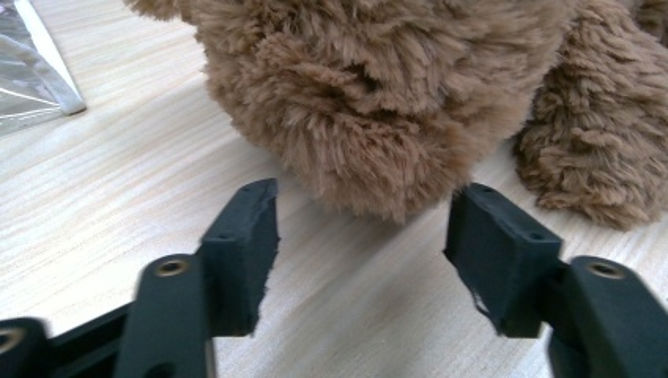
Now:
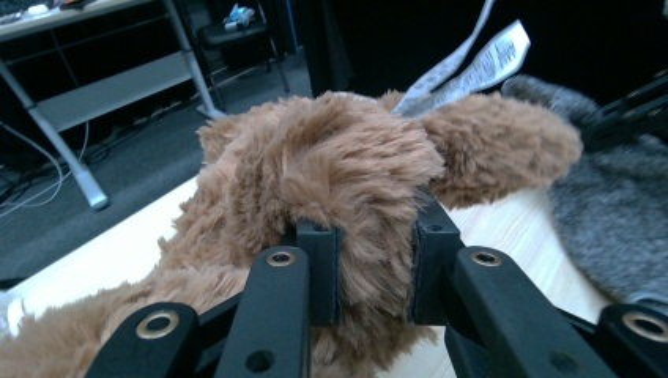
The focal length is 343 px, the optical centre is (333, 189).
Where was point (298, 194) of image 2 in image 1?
moved
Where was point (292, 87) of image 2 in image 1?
out of view
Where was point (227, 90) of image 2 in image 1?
out of view
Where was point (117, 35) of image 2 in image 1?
out of view
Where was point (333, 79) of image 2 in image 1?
out of view
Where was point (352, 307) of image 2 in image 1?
moved
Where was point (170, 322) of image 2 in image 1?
on the gripper
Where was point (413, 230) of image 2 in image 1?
on the gripper
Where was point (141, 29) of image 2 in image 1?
out of view
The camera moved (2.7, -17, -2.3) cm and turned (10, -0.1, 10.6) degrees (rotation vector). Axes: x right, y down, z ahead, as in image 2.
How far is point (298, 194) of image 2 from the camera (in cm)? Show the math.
In image 1: it moved, so can't triangulate
Depth ≈ 8.6 cm
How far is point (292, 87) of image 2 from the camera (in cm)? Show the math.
In image 1: out of view, so can't triangulate
Depth ≈ 231.1 cm
